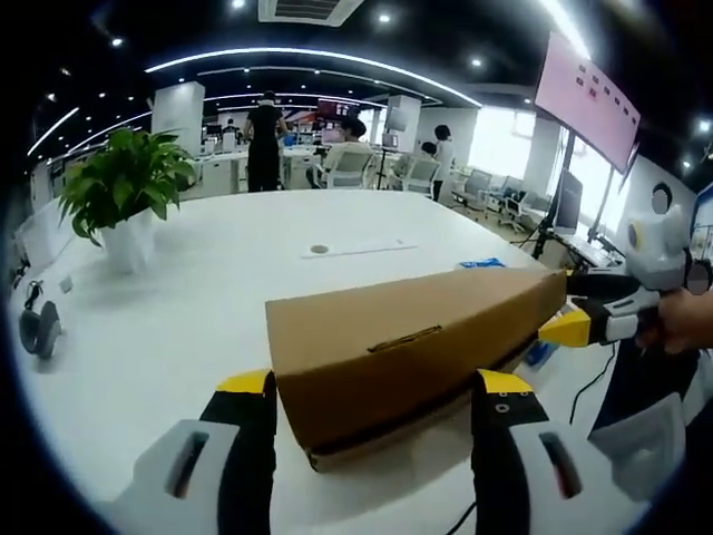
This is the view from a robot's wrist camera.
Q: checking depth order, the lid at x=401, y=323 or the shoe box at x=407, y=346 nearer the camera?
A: The closer one is the shoe box.
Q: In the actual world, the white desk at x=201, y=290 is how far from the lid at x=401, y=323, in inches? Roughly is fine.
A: About 15 inches, straight-line.
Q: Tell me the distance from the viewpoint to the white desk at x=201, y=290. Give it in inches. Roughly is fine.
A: Depth: 13 inches.
